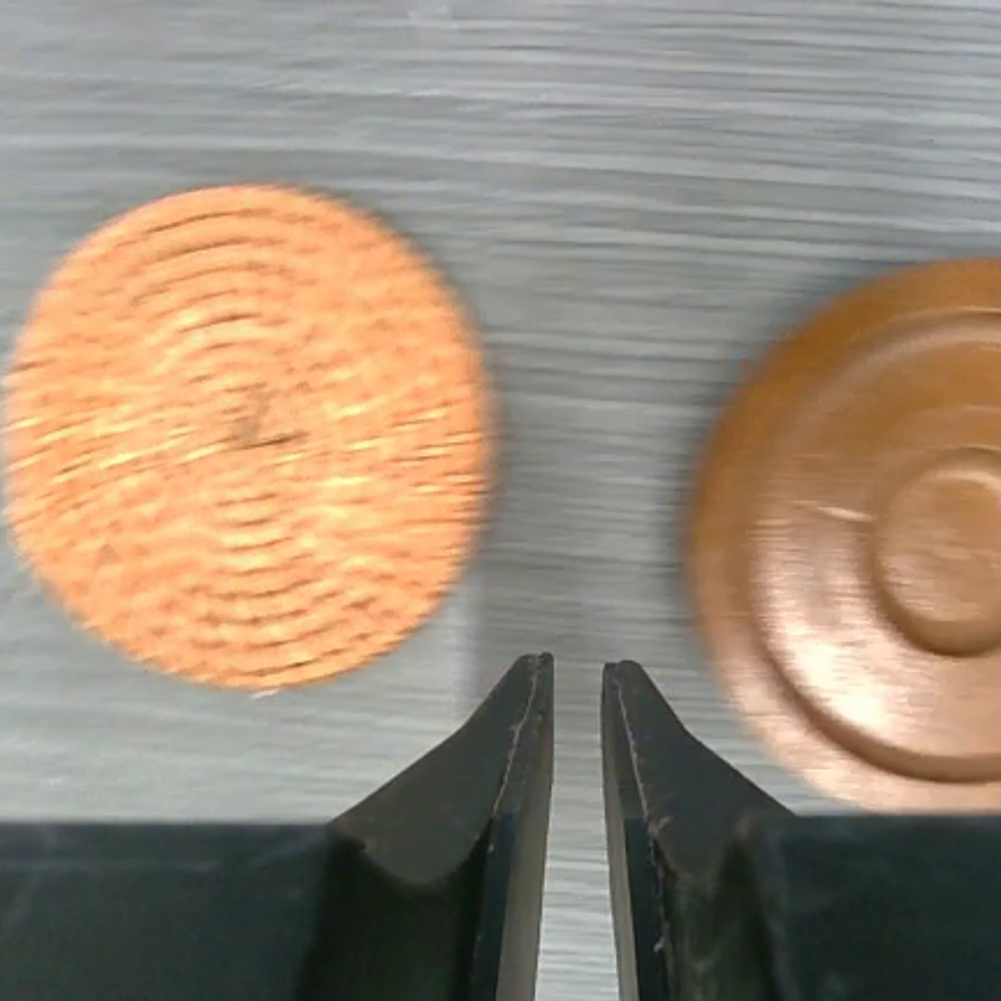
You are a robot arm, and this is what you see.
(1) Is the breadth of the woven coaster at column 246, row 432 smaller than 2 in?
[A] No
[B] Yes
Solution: A
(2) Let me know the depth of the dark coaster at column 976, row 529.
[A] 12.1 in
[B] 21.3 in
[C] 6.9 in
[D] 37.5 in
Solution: C
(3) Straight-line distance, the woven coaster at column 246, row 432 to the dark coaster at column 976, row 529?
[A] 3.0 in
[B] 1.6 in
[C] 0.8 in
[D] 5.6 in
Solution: D
